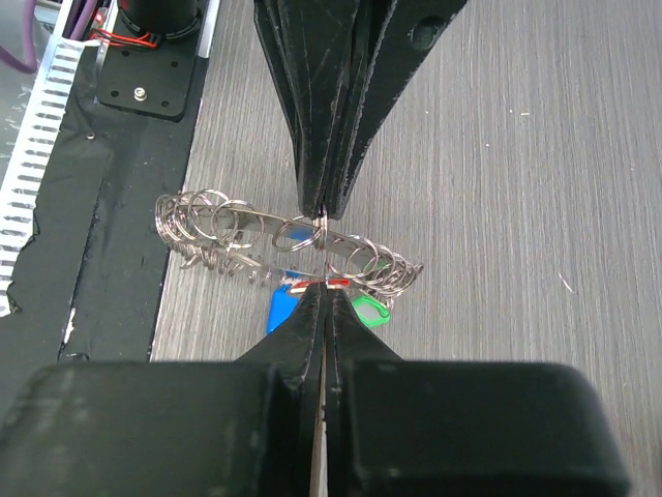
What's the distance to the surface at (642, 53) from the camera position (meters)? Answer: Estimated at 0.505 m.
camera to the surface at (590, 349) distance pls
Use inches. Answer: 15.3 in or so.
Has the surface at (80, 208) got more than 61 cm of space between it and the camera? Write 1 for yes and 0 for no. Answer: 0
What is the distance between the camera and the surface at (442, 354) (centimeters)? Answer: I'd estimate 35.4 cm.
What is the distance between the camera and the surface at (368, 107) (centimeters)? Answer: Roughly 11.6 cm.
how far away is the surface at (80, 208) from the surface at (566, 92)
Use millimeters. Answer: That's roughly 508 mm.
